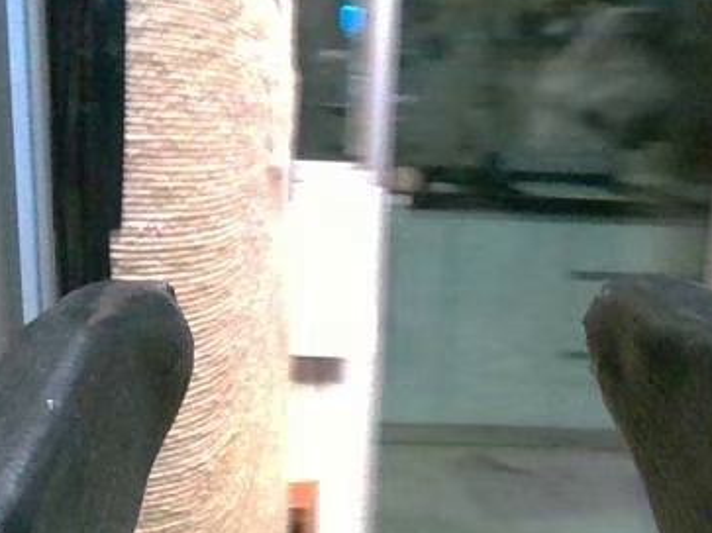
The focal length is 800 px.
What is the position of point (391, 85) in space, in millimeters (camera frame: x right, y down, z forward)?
(49, -247, 1082)

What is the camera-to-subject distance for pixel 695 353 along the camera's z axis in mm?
77

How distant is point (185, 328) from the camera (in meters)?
0.103

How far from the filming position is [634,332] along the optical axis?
0.292 feet

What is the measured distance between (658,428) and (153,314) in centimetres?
5.6

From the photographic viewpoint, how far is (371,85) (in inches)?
40.63

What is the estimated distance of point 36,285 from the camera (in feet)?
0.552

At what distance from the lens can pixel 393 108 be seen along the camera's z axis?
109.8 centimetres

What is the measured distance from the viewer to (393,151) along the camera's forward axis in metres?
1.107

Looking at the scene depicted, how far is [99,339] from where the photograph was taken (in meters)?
0.076

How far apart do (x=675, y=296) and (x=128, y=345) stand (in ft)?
0.192

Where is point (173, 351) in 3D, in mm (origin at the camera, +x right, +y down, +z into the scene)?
(-22, 10, 96)

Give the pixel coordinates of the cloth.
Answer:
[206, 247]

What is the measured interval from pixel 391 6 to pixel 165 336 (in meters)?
0.993
